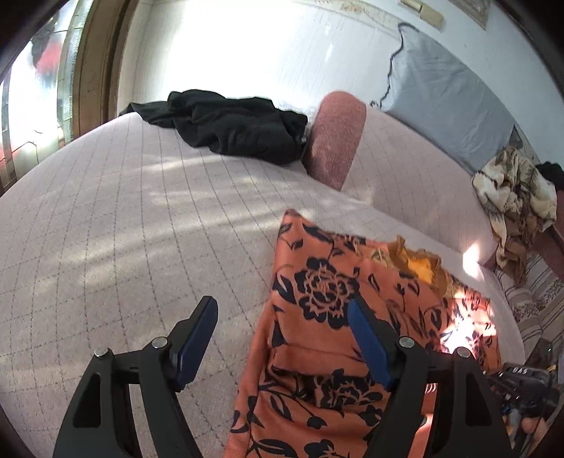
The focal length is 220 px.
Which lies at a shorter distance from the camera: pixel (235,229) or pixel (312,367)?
Pixel (312,367).
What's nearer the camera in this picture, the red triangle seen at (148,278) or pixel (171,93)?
Red triangle not found.
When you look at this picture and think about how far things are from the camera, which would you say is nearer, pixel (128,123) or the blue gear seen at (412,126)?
No blue gear visible.
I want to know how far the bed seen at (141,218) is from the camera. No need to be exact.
Approximately 21 centimeters.
